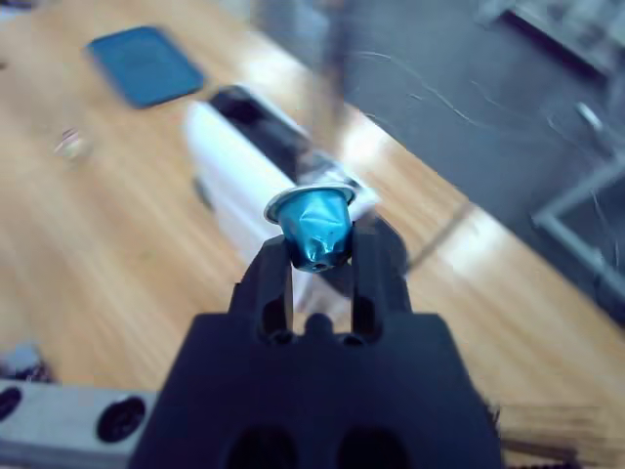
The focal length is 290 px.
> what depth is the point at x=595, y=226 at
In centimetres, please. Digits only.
176.3
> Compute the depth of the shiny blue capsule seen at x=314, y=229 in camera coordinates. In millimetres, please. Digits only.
106
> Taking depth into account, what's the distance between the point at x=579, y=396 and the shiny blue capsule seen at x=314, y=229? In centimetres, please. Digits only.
60.1
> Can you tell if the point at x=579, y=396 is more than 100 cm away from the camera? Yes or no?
No.
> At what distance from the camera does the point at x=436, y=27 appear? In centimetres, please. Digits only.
242.6
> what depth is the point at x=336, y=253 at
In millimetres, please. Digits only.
107
